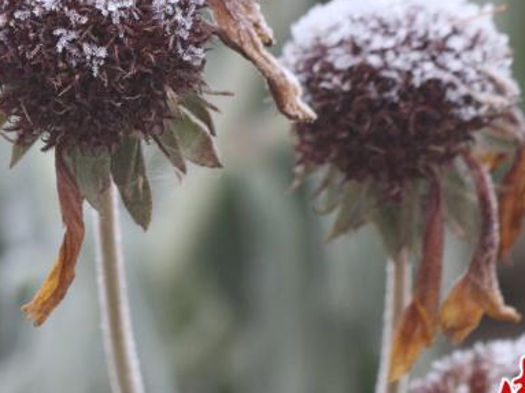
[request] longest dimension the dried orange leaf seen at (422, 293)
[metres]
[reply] 0.02 metres.
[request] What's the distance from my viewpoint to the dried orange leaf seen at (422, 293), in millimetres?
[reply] 224 millimetres.
